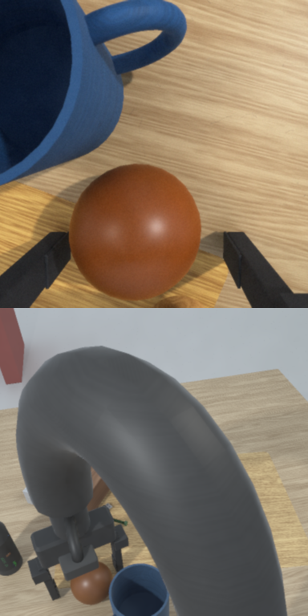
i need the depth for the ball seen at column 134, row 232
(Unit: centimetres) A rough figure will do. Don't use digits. eleven centimetres
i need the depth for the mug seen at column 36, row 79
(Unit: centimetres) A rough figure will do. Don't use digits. sixteen centimetres
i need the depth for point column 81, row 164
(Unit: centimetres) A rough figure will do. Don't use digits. seventeen centimetres
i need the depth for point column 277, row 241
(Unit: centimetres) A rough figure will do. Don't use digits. eighteen centimetres
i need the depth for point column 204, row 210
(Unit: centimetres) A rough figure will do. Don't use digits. seventeen centimetres
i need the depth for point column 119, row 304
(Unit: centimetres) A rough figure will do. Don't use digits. eighteen centimetres
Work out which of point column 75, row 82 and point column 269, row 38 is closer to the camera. point column 75, row 82
